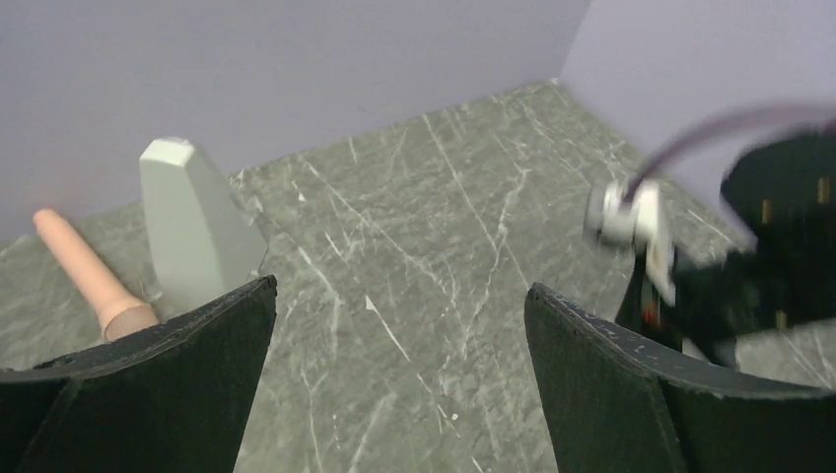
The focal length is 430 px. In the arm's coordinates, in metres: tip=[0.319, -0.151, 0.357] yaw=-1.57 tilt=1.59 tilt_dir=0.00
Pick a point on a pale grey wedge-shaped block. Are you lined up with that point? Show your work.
Pale grey wedge-shaped block: at (207, 241)
Where the gripper would land if it went straight down: below the image
Error right in the image: about -0.170 m
Error up in the image: about 0.178 m
Image right, in the arm's axes = (cos(yaw), sin(yaw)) = (cos(-1.57), sin(-1.57)) = (0.001, -1.000)
Image up, in the arm's axes = (-sin(yaw), cos(yaw)) = (1.000, 0.001)
Move = error right * image right + error up * image up = -0.170 * (0.001, -1.000) + 0.178 * (1.000, 0.001) = (0.178, 0.170) m
New position = tip + move = (0.319, -0.151) + (0.178, 0.170) = (0.497, 0.019) m
Distance to move = sqrt(0.178^2 + 0.170^2) = 0.246 m
Lined up (within 0.02 m)? 0.246 >= 0.02, so no
